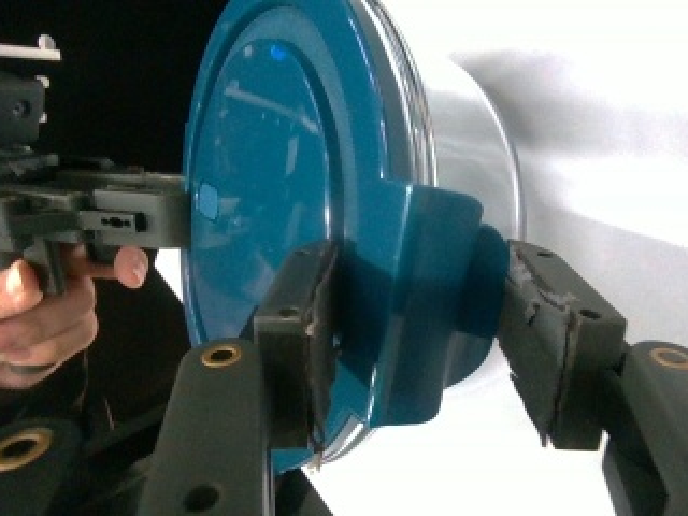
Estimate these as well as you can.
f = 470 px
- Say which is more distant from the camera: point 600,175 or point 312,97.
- Of point 600,175 and point 312,97, the more remote from the camera is point 600,175.
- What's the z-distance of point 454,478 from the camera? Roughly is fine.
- Looking through the camera, point 454,478 is about 16 centimeters away.
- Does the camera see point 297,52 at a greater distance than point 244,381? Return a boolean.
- true
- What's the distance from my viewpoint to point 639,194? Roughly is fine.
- Seen from the camera, point 639,194 lies at a depth of 13 centimeters.
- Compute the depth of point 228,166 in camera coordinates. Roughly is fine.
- Point 228,166 lies at roughly 19 centimeters from the camera.
